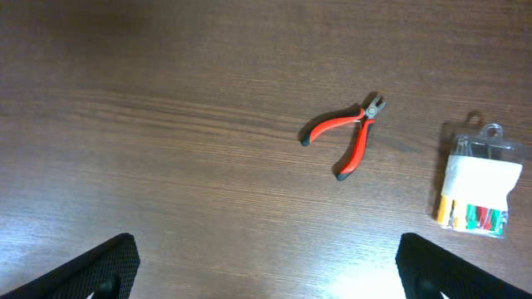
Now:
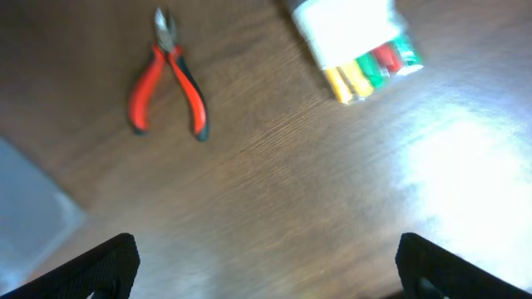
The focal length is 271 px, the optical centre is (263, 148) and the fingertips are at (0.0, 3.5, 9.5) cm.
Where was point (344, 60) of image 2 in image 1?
[462, 200]
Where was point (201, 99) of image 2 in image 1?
[362, 156]
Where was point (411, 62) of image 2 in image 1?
[494, 231]
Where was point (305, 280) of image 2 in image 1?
out of view
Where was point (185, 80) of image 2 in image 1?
[364, 139]
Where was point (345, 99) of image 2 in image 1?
[443, 222]
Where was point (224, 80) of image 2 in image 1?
[379, 157]
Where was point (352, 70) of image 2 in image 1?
[463, 208]
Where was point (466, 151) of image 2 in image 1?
out of view
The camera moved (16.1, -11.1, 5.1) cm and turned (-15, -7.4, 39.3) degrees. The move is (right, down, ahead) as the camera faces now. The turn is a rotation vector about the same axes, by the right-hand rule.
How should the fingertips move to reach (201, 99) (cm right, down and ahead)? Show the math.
Match in image 1: (362, 156)
Lens distortion: small
Without the rotation = (362, 156) rotated by (15, 7.4, -39.3) degrees = (364, 2)
Disparity in x = 364 - 201 = 163 px
Pixels from centre = 364 - 263 = 101 px
Depth = (focal length × move right - pixels from centre × move ahead) / disparity = (271 × 16.1 - 101 × 5.1) / 163 = (4363.1 - 515.1) / 163 = 3848 / 163 = 23.6 cm
Right of the camera = (x - centre x) × depth / focal length = (201 - 263) × 23.6 / 271 = -5.4 cm
Down from the camera = (y - centre y) × depth / focal length = (99 - 148) × 23.6 / 271 = -4.3 cm
From the fingertips = (right, down, depth) - fingertips = (-5.4, -4.3, 23.6) - (0.0, 3.5, 9.5) = (-5.4, -7.8, 14.1) cm
Would the fingertips close on that exact spot? no
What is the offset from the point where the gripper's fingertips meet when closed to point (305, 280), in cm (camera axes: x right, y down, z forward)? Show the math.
Match in image 1: out of view, so can't triangulate
Depth ≈ 31.0 cm
Right of the camera = (x - centre x) × depth / focal length = (305 - 263) × 31.0 / 271 = 4.8 cm
Down from the camera = (y - centre y) × depth / focal length = (280 - 148) × 31.0 / 271 = 15.1 cm
From the fingertips = (right, down, depth) - fingertips = (4.8, 15.1, 31.0) - (0.0, 3.5, 9.5) = (4.8, 11.6, 21.5) cm
Would the fingertips close on that exact spot? no
